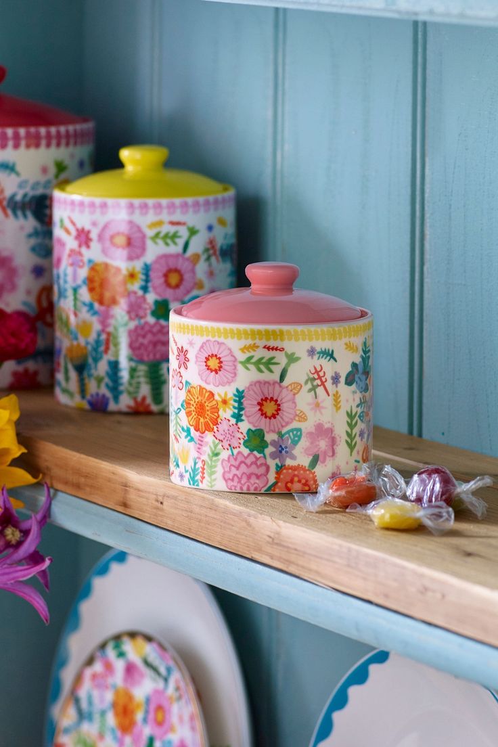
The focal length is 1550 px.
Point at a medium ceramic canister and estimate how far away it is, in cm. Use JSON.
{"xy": [132, 275], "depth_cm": 92.4}
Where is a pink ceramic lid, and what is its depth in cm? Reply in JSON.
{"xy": [270, 301], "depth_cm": 80.1}
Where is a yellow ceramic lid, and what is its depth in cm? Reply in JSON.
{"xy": [145, 178], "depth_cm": 94.1}
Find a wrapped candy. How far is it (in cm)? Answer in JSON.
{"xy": [355, 488], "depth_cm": 78.8}
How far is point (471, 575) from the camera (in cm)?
70.6
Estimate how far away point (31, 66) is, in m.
1.071
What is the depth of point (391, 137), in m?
0.897
